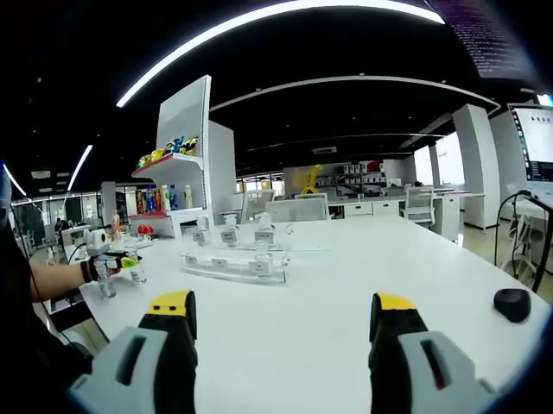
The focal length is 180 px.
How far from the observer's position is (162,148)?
1.43 m

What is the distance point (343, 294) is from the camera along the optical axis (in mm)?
313

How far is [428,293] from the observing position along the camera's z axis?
23.4 centimetres

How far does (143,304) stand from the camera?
265 mm

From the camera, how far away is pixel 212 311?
28.2 centimetres

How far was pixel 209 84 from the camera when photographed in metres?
1.25

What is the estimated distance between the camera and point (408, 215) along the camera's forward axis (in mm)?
2135

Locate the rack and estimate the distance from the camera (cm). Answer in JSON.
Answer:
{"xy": [232, 266], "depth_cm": 43.4}

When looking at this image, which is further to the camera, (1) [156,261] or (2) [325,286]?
(1) [156,261]

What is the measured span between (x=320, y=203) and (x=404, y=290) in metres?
1.03

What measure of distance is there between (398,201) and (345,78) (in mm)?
2049

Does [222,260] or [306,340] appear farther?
[222,260]

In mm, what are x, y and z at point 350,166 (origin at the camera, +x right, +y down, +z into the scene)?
(2308, -1441, 5948)

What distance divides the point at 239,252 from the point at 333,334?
12.31 inches

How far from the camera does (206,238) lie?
512 millimetres

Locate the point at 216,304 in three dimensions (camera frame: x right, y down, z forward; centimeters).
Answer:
(-13.5, 19.2, 31.0)

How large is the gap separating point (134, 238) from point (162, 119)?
1.24m

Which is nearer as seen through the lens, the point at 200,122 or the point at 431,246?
the point at 431,246
